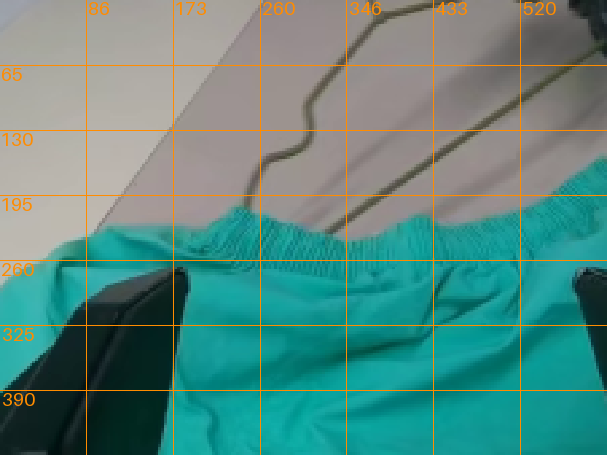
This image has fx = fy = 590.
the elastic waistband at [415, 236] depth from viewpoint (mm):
301
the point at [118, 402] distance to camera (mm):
71
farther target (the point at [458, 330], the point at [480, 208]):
point at [480, 208]
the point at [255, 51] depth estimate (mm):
566
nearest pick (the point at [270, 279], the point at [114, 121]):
point at [270, 279]
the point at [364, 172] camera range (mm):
382
